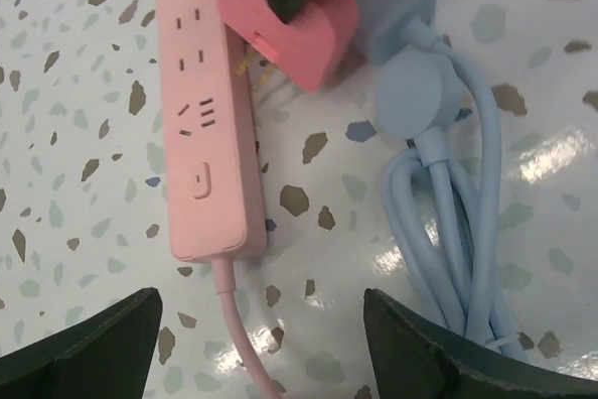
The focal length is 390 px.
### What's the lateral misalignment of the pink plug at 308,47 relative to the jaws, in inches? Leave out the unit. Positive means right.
0.8

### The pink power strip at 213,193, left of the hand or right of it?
left

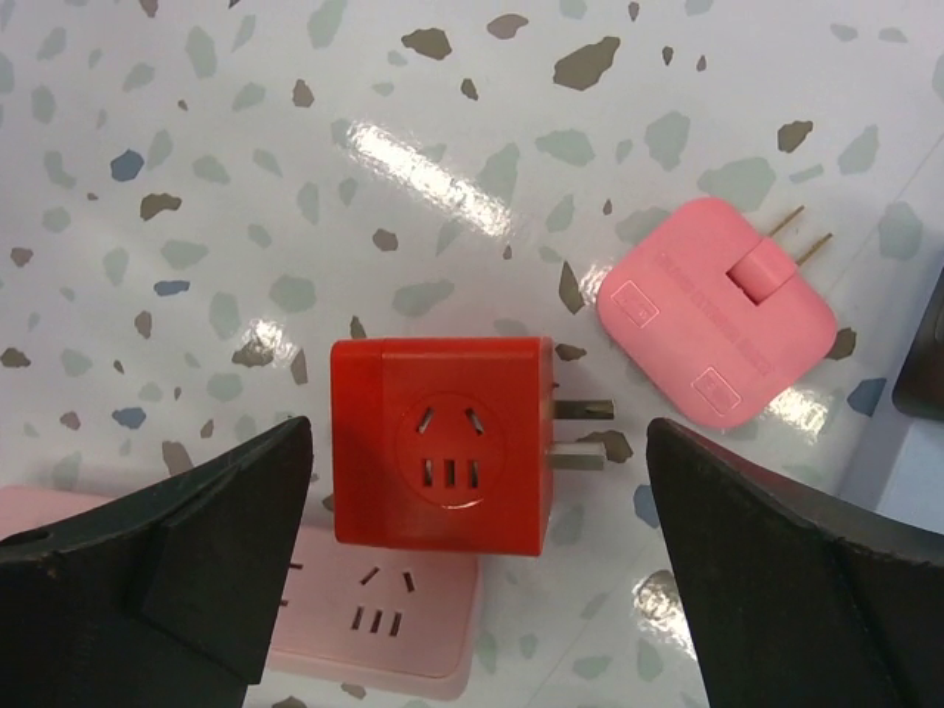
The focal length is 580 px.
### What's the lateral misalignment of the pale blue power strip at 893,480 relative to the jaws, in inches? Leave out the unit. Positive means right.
4.7

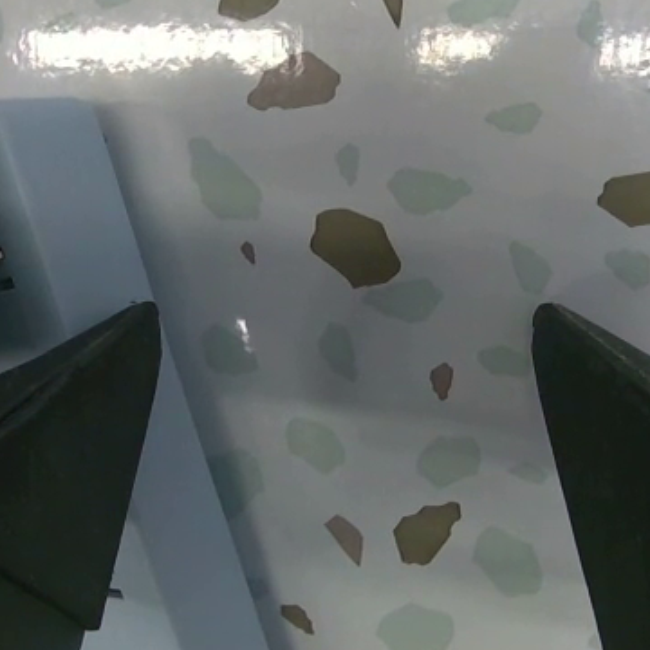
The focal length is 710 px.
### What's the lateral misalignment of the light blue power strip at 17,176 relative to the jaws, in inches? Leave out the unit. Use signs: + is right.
-2.5

